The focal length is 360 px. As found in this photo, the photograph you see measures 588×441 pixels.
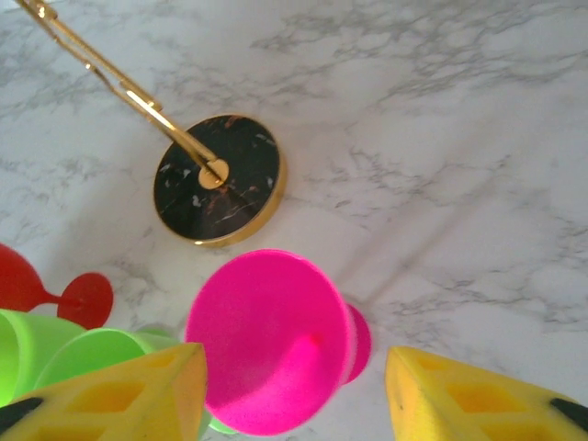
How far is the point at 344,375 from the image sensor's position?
16.7cm

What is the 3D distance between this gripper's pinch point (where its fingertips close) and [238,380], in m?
0.12

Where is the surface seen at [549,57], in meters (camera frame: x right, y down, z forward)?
(0.251, -0.163, 0.351)

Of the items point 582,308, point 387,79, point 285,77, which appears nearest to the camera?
point 582,308

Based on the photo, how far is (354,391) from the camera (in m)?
0.30

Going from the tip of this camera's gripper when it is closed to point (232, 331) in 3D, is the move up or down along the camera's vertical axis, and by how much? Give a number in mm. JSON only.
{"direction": "down", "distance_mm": 25}

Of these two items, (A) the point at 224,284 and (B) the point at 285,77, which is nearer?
(A) the point at 224,284

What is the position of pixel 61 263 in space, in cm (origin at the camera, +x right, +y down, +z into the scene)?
(-28.4, 4.8, 43.7)

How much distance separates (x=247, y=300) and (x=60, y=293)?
33.0 cm

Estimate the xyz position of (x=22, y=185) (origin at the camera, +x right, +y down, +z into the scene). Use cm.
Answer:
(-38.3, -5.4, 50.5)

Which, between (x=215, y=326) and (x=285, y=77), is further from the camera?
(x=285, y=77)

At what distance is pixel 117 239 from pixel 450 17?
457 millimetres

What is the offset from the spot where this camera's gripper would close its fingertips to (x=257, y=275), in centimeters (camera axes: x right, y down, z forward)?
(-2.1, -0.7, 10.7)

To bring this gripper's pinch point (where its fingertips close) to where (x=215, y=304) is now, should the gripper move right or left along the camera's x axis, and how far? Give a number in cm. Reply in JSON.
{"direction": "left", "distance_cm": 4.3}

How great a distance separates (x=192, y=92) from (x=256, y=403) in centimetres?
40.5

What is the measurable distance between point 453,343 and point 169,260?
29.1cm

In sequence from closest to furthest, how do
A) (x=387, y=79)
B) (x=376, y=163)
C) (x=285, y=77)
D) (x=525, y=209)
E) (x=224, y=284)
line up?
(x=224, y=284) < (x=525, y=209) < (x=376, y=163) < (x=387, y=79) < (x=285, y=77)

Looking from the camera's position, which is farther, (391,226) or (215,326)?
(391,226)

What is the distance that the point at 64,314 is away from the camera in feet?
1.33

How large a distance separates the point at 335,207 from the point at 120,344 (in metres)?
0.23

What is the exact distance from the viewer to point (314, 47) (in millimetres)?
439

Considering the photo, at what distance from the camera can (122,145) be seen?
0.48 m

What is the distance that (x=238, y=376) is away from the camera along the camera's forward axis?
19.9 cm

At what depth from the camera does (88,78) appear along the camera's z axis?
0.55m

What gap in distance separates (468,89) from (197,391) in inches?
15.13

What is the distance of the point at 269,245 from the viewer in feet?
1.20

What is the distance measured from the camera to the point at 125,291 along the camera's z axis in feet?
1.30
